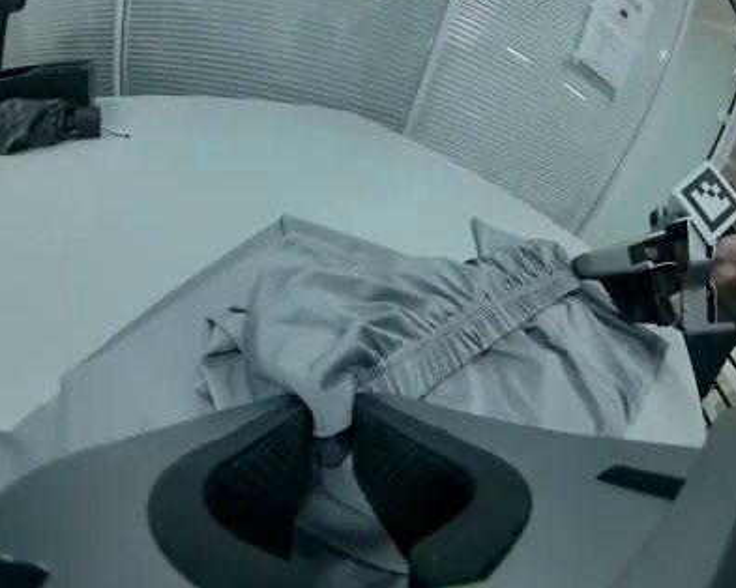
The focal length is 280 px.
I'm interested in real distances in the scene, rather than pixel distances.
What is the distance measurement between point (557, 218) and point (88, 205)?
1.639 m

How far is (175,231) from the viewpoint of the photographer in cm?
16.0

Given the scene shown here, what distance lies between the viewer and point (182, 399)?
3.83 inches

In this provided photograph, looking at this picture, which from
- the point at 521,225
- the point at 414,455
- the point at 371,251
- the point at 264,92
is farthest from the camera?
the point at 264,92

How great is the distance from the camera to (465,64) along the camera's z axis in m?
0.759

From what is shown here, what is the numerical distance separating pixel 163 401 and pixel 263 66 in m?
1.000

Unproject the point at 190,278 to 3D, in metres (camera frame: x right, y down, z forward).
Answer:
(-0.099, -0.007, 0.140)

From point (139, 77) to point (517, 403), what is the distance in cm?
125.0

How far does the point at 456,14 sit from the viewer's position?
639 mm

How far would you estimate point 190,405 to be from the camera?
0.099 m

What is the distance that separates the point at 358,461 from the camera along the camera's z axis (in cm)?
10.6

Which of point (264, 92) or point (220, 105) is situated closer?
point (220, 105)

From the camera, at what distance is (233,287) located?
0.479 ft

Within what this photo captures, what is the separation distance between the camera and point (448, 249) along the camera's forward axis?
0.261m

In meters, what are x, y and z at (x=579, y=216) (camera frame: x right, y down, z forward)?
(1.108, -0.368, 1.284)

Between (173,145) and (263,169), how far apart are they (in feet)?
0.404

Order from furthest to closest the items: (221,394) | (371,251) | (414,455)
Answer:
1. (371,251)
2. (221,394)
3. (414,455)

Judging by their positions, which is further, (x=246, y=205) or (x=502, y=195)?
(x=502, y=195)

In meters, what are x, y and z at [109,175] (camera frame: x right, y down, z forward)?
(-0.232, -0.102, 0.178)

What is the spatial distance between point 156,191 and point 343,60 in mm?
852

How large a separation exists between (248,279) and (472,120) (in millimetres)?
1073

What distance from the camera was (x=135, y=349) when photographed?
4.00 inches

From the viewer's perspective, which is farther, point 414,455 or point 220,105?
point 220,105
